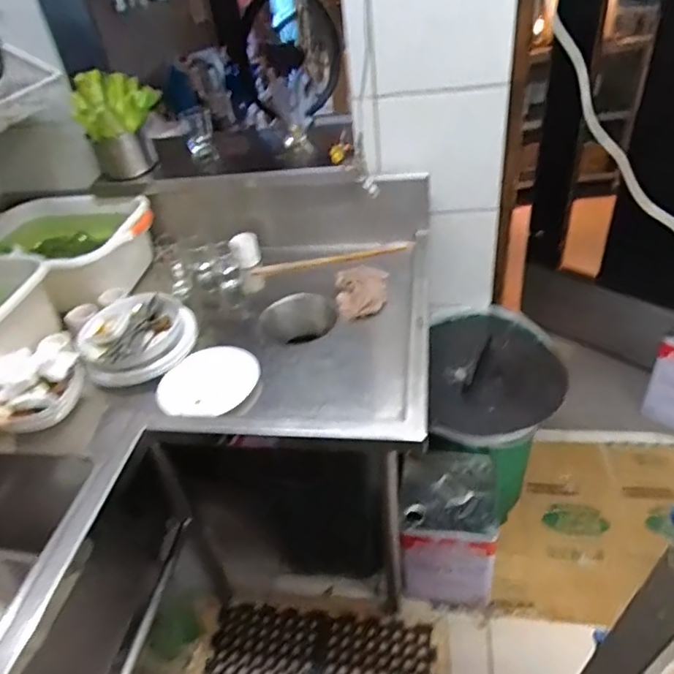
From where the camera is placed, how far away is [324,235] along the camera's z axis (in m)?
1.435

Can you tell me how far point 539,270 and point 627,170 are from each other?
1.195 metres

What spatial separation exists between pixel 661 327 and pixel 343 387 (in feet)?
5.044

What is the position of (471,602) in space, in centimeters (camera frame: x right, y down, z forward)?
(35.7, 70.4, 140.5)

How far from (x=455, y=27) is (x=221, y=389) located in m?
0.979

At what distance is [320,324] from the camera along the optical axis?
4.348ft

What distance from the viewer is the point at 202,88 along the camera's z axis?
7.665ft

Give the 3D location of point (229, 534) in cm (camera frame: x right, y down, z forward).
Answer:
(-30.0, 55.3, 148.3)

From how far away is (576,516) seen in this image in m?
1.618

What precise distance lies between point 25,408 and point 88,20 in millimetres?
995

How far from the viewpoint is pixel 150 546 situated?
1.356 meters

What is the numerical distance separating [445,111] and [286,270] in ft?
1.915

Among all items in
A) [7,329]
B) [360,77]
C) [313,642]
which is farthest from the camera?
[313,642]

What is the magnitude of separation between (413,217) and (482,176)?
11.66 inches

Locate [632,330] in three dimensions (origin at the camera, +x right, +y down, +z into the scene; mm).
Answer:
(1135, -24, 2035)

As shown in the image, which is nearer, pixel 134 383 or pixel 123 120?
pixel 134 383

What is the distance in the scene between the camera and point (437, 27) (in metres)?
1.210

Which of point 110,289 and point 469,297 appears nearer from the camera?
point 110,289

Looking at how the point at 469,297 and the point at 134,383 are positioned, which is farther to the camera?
the point at 469,297

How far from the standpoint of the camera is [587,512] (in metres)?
1.615

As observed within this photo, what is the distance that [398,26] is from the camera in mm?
1158

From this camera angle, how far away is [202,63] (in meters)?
2.310

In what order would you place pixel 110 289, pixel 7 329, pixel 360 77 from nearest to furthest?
pixel 7 329, pixel 360 77, pixel 110 289
